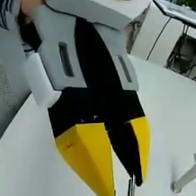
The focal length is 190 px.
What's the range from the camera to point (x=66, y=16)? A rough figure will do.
The estimated depth of point (x=66, y=16) from the camera is 126 millimetres.
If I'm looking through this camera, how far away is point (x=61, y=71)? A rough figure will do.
Point (x=61, y=71) lies at roughly 106 millimetres from the camera.
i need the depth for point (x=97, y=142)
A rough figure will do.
The camera sees point (x=97, y=142) at a depth of 99 millimetres.
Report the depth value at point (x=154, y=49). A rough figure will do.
The photo places point (x=154, y=49) at a depth of 1995 millimetres.
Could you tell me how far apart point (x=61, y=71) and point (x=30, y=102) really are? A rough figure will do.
Point (x=30, y=102) lies at a distance from point (x=61, y=71) of about 219 millimetres.
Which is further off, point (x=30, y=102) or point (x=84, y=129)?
Comparing point (x=84, y=129) and point (x=30, y=102), the more distant object is point (x=30, y=102).
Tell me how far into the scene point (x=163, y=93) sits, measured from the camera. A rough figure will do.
In camera coordinates, point (x=163, y=93) has a depth of 422 millimetres.
